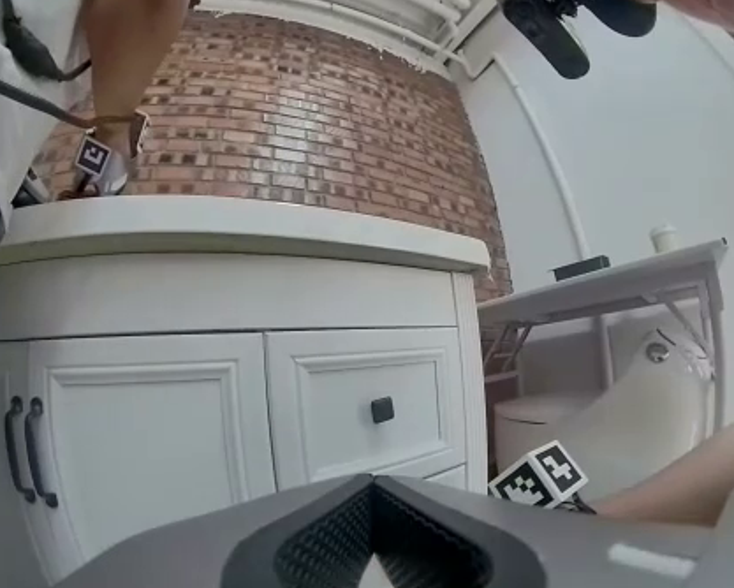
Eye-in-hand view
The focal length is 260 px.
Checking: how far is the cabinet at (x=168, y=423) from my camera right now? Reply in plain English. The cabinet at (x=168, y=423) appears at a camera distance of 21.7 centimetres.
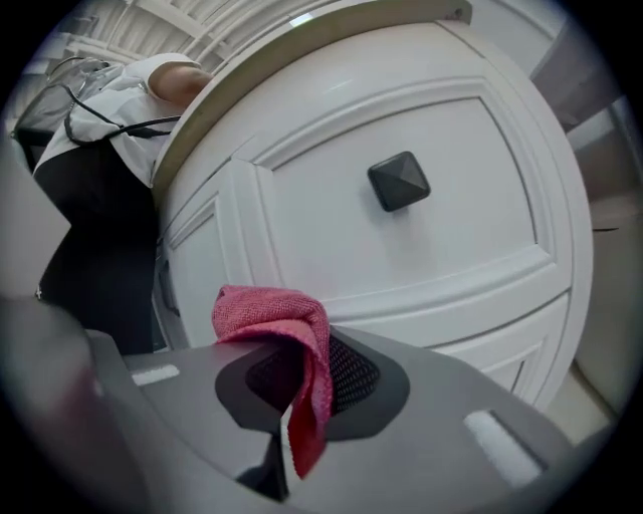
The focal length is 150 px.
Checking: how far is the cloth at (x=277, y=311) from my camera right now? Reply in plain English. The cloth at (x=277, y=311) appears at a camera distance of 8.4 centimetres.
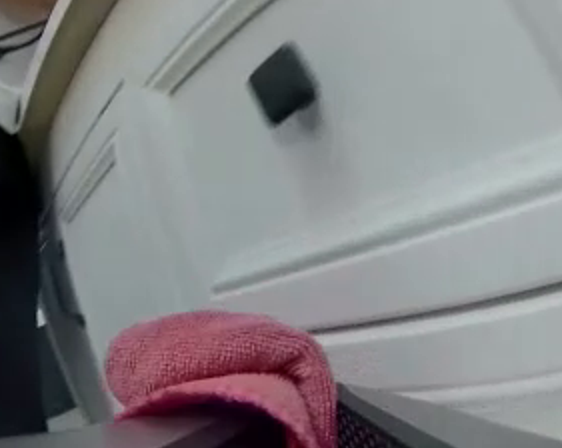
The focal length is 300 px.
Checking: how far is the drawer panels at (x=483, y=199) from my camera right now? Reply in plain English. The drawer panels at (x=483, y=199) appears at a camera distance of 9.5 centimetres.
